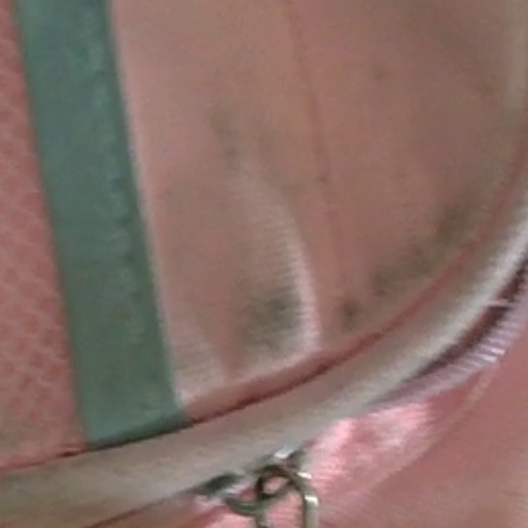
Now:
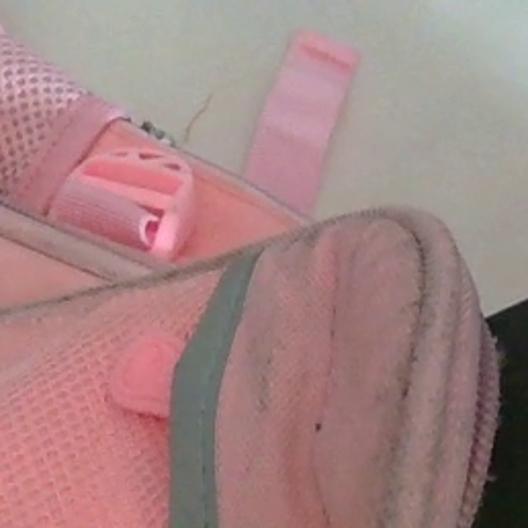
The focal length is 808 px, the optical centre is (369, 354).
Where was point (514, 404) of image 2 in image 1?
moved
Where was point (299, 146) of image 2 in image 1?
out of view
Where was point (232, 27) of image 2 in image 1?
out of view
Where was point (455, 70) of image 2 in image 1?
out of view
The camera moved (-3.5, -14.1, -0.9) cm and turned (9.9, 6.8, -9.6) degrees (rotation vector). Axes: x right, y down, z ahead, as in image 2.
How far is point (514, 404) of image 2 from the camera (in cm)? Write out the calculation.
In image 1: it moved, so can't triangulate
Depth by eye: about 10.7 cm
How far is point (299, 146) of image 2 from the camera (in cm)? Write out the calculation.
In image 1: out of view, so can't triangulate
Depth by eye: about 29.2 cm
